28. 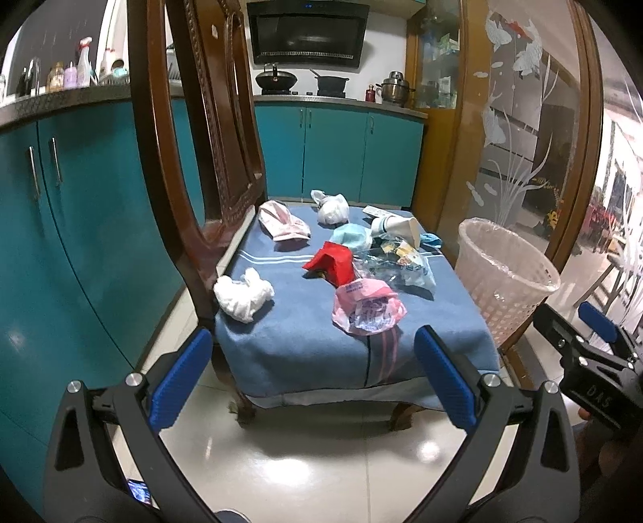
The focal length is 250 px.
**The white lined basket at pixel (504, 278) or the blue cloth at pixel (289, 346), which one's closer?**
blue cloth

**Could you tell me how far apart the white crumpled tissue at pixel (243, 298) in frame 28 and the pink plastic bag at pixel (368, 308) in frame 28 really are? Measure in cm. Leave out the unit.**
14.8

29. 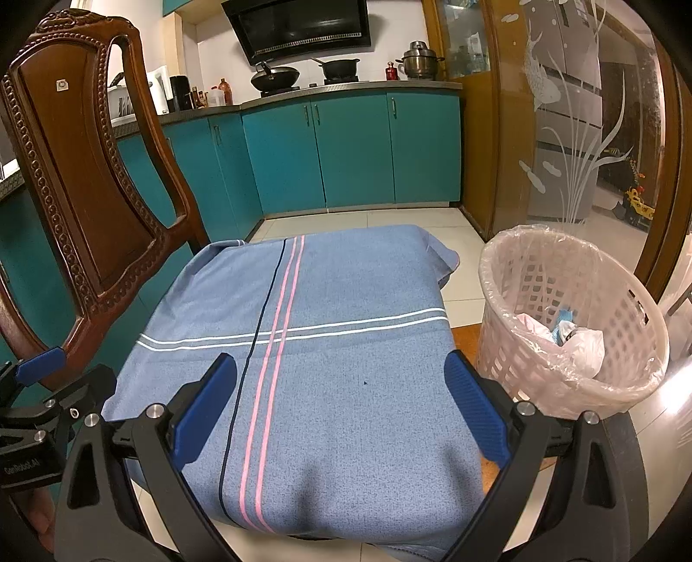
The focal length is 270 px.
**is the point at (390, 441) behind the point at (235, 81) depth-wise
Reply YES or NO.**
NO

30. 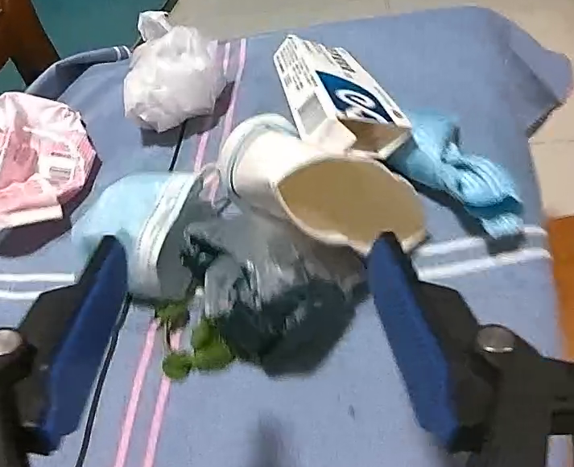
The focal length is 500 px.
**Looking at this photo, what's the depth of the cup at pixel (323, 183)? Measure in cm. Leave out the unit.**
18.0

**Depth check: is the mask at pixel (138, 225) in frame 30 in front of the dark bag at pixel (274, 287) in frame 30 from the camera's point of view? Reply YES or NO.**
NO

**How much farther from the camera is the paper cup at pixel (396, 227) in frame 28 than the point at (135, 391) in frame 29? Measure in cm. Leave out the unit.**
19.1

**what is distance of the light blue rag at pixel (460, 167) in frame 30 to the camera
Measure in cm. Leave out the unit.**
22.6

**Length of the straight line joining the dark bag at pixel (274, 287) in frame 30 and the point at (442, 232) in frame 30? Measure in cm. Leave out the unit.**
9.4

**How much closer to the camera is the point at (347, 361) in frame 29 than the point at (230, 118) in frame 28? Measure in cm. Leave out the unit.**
12.8

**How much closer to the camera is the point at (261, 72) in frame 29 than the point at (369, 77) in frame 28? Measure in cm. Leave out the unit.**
46.4

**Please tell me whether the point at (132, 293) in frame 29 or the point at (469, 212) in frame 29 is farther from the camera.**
point at (469, 212) in frame 29

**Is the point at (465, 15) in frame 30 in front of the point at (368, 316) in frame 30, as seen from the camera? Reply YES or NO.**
NO

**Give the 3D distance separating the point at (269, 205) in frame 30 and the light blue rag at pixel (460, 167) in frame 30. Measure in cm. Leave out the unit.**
9.6

